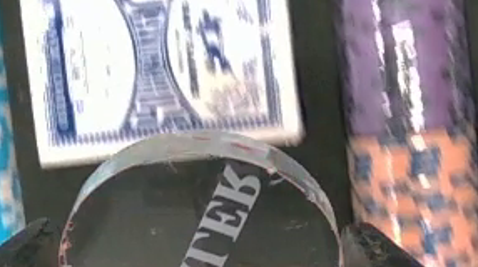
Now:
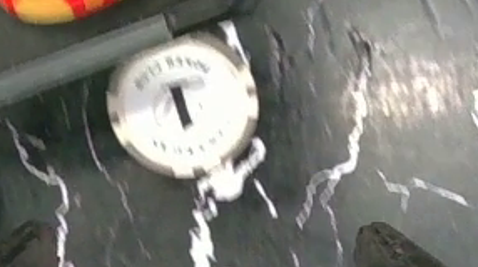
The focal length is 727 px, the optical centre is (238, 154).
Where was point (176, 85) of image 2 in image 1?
out of view
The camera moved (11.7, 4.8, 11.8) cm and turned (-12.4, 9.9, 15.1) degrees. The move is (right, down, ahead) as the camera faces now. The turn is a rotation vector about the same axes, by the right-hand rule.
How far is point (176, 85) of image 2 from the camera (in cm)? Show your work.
Match in image 1: out of view, so can't triangulate
Depth ≈ 19.2 cm
